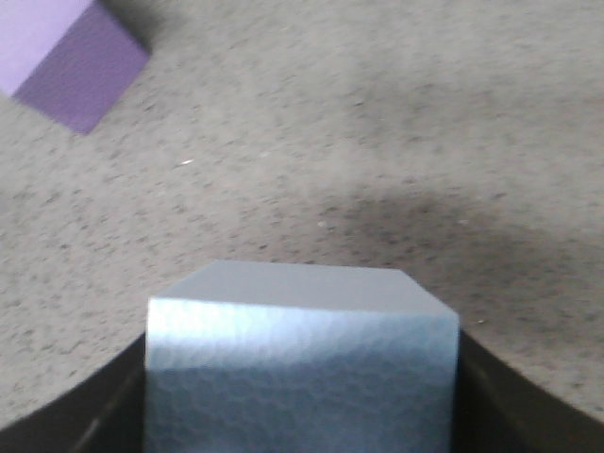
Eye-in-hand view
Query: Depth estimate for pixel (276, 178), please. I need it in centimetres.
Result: about 25.4 cm
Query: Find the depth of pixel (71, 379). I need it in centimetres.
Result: about 24.9 cm
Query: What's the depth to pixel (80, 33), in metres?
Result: about 0.218 m
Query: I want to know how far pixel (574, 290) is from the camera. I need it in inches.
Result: about 9.2 in
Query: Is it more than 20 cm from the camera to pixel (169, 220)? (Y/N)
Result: Y
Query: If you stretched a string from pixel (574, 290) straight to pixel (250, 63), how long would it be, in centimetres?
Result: about 20.8 cm
